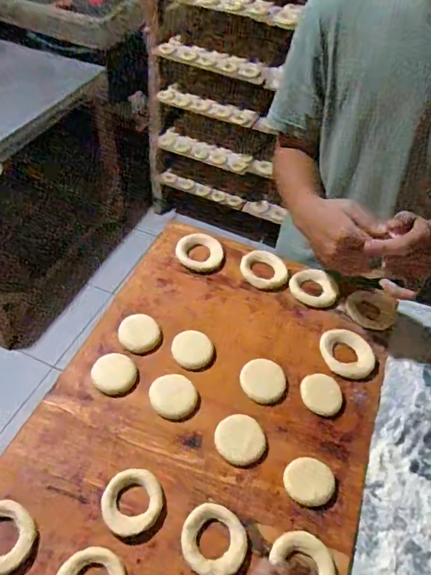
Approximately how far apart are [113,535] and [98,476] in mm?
73

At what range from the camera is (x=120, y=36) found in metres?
1.891

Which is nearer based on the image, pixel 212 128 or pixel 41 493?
pixel 41 493

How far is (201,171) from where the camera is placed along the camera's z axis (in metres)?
1.998

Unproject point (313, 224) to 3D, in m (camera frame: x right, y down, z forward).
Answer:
(0.142, -0.091, 0.654)

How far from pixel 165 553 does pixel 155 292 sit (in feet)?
1.234

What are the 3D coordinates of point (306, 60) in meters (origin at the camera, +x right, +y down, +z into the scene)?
(0.145, -0.362, 0.717)

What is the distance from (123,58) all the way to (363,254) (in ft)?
5.670

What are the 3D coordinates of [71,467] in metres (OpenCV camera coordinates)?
(-0.177, 0.221, 0.555)

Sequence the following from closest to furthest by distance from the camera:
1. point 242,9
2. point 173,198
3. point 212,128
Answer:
point 242,9
point 212,128
point 173,198

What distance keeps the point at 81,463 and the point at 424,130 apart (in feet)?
2.220

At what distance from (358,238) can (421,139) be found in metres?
0.226

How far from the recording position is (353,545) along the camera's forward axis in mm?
521

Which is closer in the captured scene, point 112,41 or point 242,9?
point 242,9

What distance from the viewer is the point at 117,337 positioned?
676 millimetres

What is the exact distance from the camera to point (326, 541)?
514 millimetres

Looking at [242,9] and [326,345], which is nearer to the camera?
[326,345]

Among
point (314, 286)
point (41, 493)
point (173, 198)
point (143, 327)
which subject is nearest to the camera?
point (41, 493)

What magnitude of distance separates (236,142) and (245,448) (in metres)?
1.511

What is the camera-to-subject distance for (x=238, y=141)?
1.842 meters

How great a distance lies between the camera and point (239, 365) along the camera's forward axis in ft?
2.153

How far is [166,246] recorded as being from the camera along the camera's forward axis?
2.624 ft

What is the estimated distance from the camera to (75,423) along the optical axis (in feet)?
1.921
